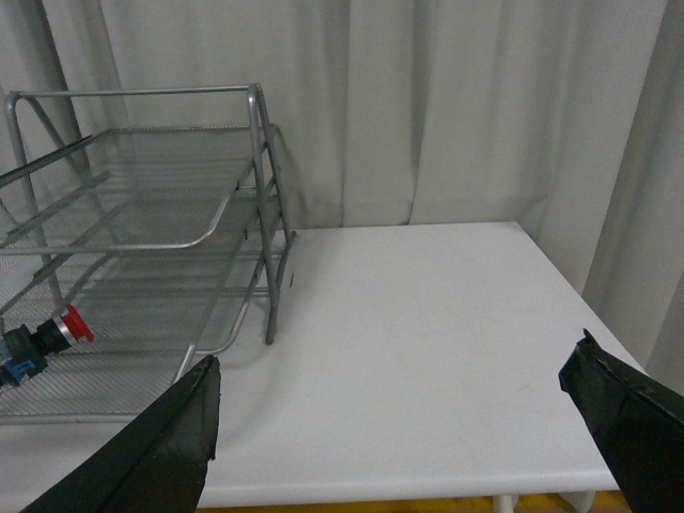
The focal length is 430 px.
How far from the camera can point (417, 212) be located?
0.742 meters

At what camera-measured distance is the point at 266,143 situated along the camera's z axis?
22.53 inches

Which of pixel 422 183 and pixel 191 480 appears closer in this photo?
pixel 191 480

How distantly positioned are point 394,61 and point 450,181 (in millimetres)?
213

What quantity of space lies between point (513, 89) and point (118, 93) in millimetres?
564

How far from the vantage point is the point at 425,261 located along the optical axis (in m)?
0.653

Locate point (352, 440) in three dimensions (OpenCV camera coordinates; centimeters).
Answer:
(0.9, 16.3, 38.5)

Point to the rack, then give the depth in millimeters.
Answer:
[262,214], 499 millimeters

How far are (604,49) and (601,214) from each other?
0.235 meters

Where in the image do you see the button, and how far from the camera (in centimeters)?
(43, 337), 35.0 centimeters

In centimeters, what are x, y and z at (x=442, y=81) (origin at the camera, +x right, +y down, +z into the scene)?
(14.6, -26.2, 61.6)

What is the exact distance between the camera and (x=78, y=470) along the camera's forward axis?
0.216ft

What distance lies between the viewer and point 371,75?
61.4cm

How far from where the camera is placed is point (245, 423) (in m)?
0.404

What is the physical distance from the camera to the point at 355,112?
2.108 ft

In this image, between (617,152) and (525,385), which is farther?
(617,152)

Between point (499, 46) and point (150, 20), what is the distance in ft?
1.586

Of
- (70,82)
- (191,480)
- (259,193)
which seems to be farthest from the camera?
(70,82)

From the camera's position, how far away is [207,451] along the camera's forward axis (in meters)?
0.091
